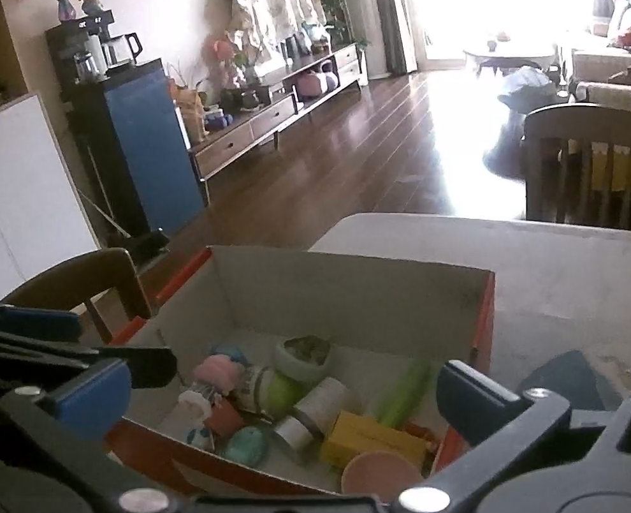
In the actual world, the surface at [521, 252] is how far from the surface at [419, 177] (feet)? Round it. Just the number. 7
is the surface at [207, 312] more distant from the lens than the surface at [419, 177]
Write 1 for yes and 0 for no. 0
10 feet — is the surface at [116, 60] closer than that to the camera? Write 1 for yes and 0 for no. 1
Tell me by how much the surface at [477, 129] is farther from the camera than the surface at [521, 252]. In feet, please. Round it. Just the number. 8
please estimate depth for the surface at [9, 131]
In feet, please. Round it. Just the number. 5
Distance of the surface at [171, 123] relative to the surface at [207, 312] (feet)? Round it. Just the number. 7
